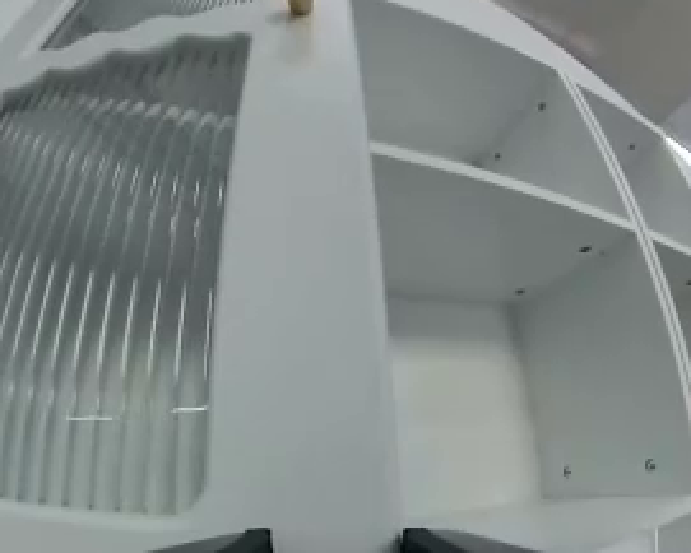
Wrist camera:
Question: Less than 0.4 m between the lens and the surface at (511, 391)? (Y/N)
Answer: N

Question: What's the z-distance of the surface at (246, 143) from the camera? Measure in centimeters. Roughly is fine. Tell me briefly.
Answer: The range from the camera to the surface at (246, 143) is 15 cm.

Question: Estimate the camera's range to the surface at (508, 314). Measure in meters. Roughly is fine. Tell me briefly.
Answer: The camera sees the surface at (508, 314) at a depth of 0.58 m.

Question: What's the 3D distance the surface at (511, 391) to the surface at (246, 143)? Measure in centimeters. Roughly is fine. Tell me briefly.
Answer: From the surface at (511, 391) to the surface at (246, 143) it is 51 cm.

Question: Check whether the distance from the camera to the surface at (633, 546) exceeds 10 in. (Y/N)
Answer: Y

